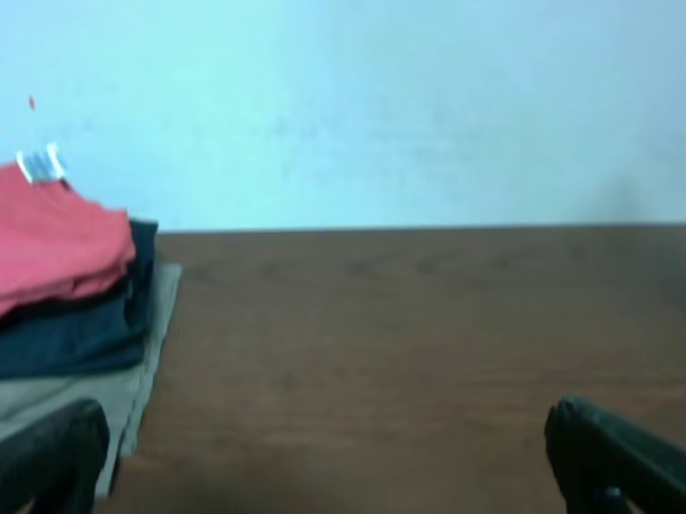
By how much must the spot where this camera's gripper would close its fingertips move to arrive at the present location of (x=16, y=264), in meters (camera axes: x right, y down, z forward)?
(-0.230, -0.028, 0.228)

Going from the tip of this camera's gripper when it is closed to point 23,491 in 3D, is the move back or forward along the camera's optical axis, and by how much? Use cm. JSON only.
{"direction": "back", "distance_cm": 2.7}

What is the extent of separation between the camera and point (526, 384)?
0.452 meters

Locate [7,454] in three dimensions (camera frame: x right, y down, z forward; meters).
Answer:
(-0.050, 0.029, 0.067)

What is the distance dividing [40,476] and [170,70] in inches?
20.36

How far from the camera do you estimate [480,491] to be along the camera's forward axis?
0.349 m

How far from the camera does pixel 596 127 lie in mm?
674

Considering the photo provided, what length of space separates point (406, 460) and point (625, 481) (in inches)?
12.44

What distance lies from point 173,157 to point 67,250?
0.248 m

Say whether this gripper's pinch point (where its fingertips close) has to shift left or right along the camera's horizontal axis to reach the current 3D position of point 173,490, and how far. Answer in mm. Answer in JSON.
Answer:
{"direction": "left", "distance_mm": 116}

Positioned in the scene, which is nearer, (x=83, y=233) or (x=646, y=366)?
(x=83, y=233)

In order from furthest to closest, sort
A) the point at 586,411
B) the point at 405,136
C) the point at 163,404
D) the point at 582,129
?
1. the point at 582,129
2. the point at 405,136
3. the point at 163,404
4. the point at 586,411

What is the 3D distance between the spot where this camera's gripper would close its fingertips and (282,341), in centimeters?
37.3

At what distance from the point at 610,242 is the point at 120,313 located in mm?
716

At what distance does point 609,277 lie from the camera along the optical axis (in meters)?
0.646

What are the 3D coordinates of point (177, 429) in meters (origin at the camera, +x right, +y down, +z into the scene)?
(-0.131, 0.136, 0.362)

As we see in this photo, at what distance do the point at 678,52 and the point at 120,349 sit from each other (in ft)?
2.534

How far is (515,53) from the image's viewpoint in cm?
58.3

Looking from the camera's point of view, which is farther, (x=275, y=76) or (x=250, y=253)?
(x=250, y=253)

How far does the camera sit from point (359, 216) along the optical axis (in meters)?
0.662

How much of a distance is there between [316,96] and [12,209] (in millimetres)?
342

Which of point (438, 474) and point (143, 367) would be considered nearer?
point (438, 474)

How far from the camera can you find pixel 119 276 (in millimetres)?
383

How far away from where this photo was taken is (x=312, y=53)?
52.7cm

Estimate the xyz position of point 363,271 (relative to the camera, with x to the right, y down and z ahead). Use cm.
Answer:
(2.5, 1.9, 58.3)

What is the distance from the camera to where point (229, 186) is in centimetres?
59.5

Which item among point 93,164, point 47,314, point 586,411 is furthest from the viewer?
point 93,164
